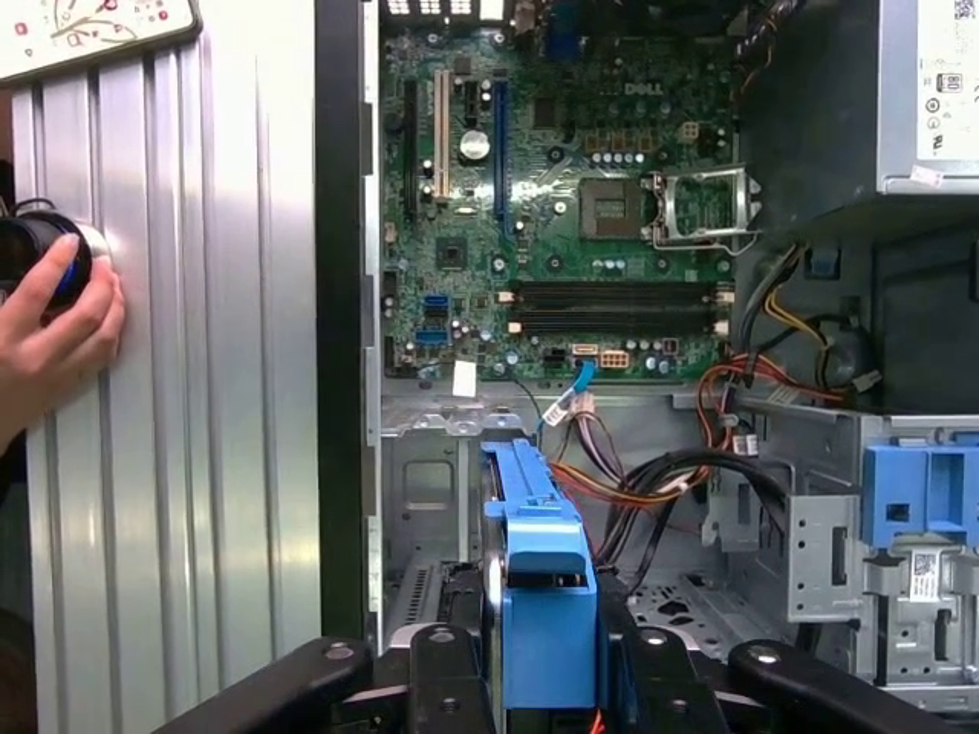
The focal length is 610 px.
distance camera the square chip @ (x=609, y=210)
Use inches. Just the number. 16.8
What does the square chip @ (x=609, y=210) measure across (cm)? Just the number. 4.3
